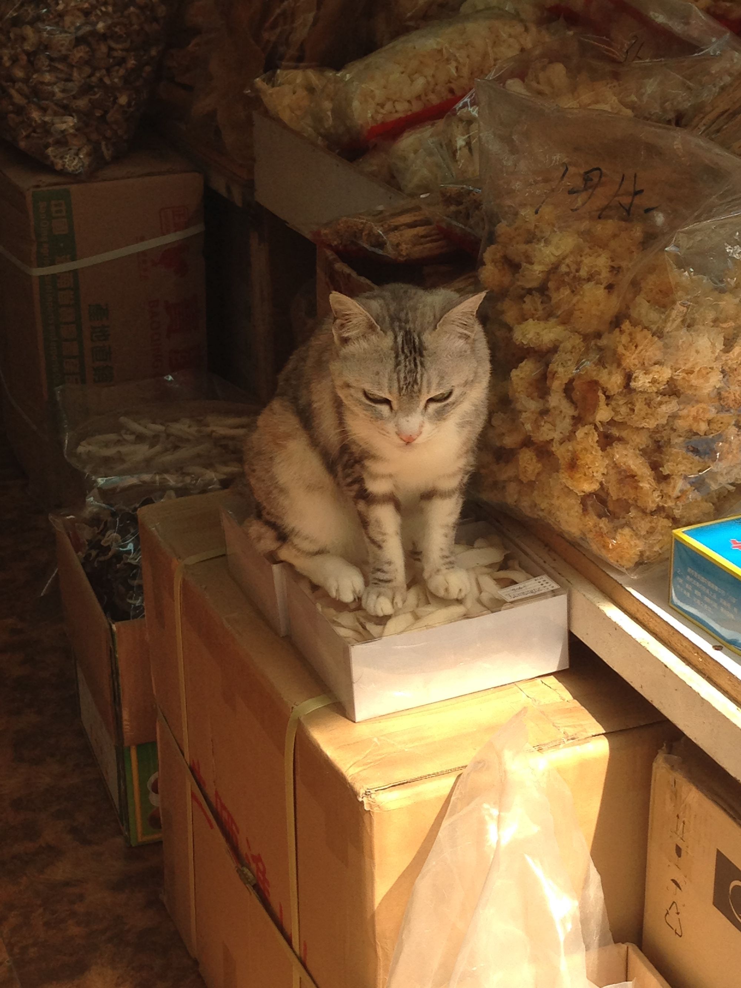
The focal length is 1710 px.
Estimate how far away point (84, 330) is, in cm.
272.8
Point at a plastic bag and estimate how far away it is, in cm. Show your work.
Position in the image: (420, 75)
Edges: (319, 129), (523, 22)
Apparent size = sqrt((523 - 319)**2 + (129 - 22)**2) = 230 px
Physical size ~ 27.0 cm
Distance from the camera = focal length * physical size / apparent size = 1710 * 27.0 / 230 = 200.7 cm
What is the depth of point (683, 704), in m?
1.514
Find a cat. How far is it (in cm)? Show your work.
Position in the image: (372, 445)
Edges: (334, 596), (417, 288)
Apparent size = sqrt((417 - 334)**2 + (596 - 288)**2) = 319 px
Physical size ~ 30.8 cm
Distance from the camera = focal length * physical size / apparent size = 1710 * 30.8 / 319 = 165.1 cm
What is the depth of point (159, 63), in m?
2.694
